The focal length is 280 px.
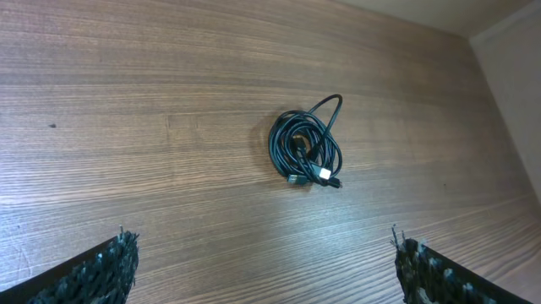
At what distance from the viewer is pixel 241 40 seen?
17.74 inches

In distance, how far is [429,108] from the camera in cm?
64.5

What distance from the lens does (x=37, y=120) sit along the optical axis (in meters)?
0.29

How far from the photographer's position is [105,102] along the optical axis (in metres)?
0.33

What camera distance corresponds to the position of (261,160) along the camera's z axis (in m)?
0.40

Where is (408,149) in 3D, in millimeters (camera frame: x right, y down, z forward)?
(284, -8, 563)

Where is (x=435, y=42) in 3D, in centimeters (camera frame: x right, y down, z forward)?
(46.2, -31.0, 76.1)

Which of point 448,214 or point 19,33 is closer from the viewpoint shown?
point 19,33

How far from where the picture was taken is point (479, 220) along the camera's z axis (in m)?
0.60

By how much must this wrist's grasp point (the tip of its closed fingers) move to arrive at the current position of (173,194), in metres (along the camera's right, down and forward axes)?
(-0.117, 0.017, 0.236)

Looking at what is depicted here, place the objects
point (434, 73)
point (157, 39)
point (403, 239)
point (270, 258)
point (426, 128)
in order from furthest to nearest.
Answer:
1. point (434, 73)
2. point (426, 128)
3. point (403, 239)
4. point (157, 39)
5. point (270, 258)

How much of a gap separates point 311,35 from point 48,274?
553 millimetres

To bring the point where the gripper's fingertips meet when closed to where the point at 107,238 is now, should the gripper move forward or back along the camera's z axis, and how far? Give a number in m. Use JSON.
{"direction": "forward", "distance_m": 0.192}

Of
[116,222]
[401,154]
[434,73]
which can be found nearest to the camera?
[116,222]

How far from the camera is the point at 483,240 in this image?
58.7 cm

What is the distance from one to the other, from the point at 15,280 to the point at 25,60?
0.23 meters

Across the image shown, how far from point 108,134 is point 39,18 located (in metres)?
0.16

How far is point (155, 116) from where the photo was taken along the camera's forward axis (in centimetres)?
35.0

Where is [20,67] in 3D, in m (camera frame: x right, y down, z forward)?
(-0.276, -0.095, 0.300)

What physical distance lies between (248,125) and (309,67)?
7.22 inches

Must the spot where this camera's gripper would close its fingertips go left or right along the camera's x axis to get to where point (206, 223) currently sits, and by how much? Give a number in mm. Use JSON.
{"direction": "left", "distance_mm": 78}

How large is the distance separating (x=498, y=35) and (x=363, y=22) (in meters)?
0.50

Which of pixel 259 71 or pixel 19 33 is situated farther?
pixel 259 71

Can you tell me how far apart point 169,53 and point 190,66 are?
1.29 inches

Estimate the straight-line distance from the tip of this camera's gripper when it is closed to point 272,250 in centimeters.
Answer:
28.8

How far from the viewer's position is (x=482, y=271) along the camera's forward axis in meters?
0.55

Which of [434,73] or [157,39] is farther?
[434,73]
